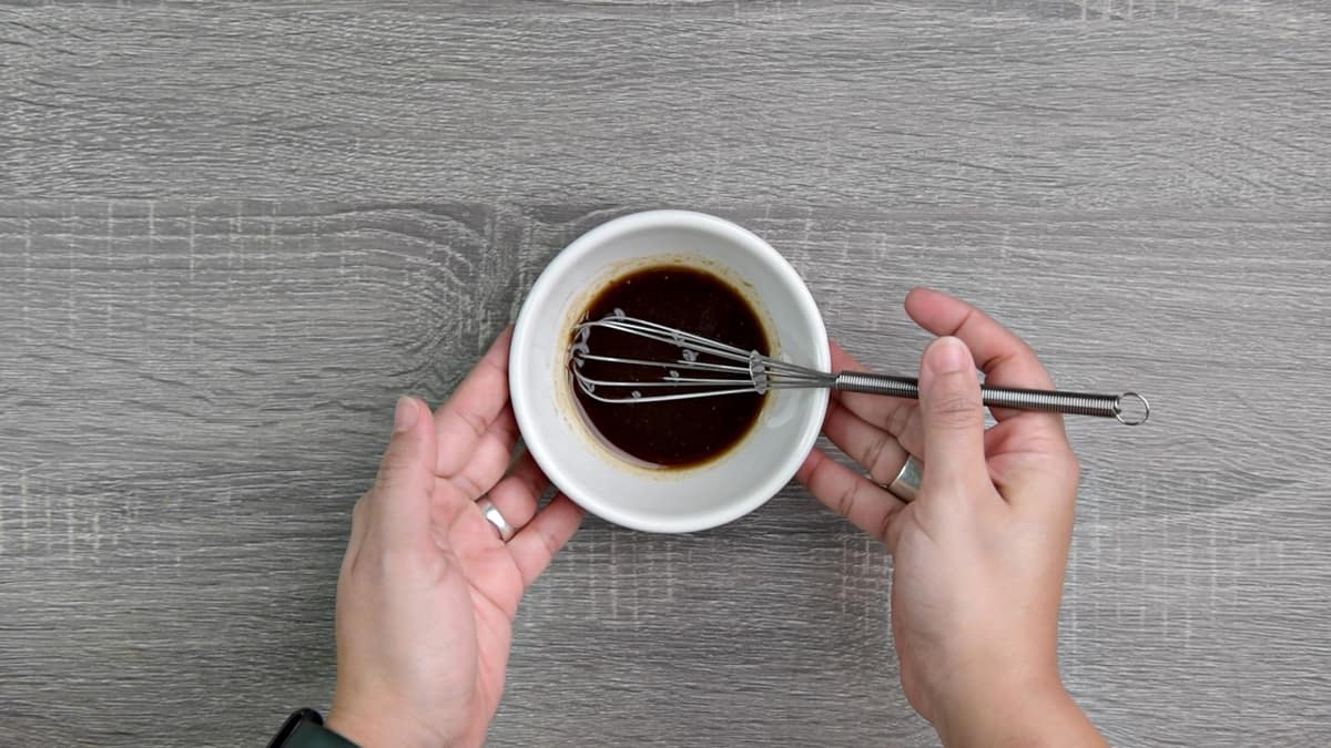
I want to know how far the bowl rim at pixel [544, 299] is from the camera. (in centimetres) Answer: The estimated depth of the bowl rim at pixel [544, 299] from the camera is 48.6 cm.
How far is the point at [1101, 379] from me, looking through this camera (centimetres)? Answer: The z-distance from the camera to the point at [1101, 379] is 53.5 cm.
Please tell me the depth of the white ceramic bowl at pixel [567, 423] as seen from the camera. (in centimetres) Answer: The camera is separated from the white ceramic bowl at pixel [567, 423] by 51.7 cm.
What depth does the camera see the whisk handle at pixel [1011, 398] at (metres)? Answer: Relative to the camera, the whisk handle at pixel [1011, 398] sits at a depth of 0.479 m.
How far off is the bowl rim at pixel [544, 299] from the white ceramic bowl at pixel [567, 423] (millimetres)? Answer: Measured in 3D, the distance from the white ceramic bowl at pixel [567, 423] to the bowl rim at pixel [544, 299] is 59 mm.
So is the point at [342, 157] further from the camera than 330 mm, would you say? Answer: Yes.
